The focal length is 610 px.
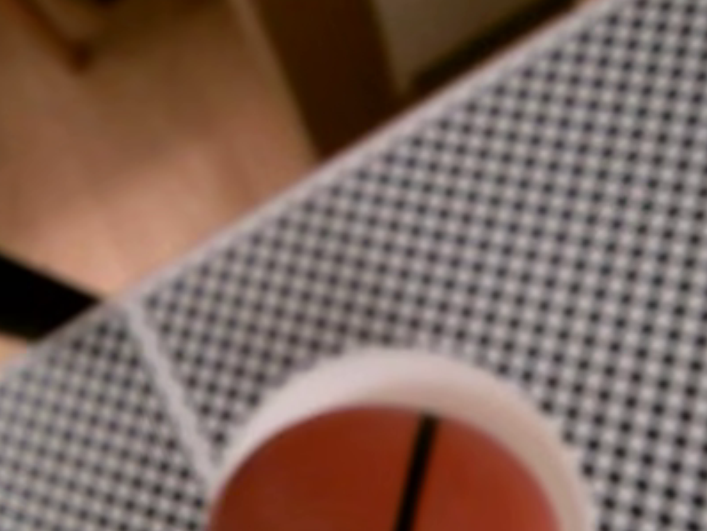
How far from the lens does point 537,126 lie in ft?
0.88

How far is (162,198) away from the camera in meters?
0.73

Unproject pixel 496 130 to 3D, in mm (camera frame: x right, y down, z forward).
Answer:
(61, -57, 272)

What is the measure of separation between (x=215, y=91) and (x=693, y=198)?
0.61m

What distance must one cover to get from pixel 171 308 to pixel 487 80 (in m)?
0.17

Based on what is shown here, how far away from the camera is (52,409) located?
0.888 ft

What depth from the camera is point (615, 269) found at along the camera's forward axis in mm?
244

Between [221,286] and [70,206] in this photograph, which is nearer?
[221,286]

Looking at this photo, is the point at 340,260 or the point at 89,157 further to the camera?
the point at 89,157

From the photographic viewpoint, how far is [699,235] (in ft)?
0.79

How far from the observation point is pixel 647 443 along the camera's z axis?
221 millimetres

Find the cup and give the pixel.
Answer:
[413, 379]

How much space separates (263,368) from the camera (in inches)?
10.16

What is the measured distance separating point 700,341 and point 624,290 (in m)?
0.03

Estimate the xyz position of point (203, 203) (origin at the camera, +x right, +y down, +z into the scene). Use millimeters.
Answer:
(-170, -70, 717)

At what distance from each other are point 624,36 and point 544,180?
2.88 inches

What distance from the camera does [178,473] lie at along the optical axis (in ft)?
0.82
